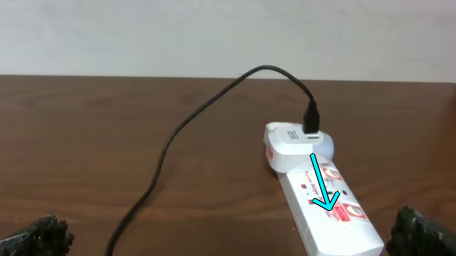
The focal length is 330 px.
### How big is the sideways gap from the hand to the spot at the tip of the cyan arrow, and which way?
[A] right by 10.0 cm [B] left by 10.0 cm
A

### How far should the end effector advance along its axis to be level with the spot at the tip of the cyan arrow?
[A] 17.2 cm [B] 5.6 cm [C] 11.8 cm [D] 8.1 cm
A

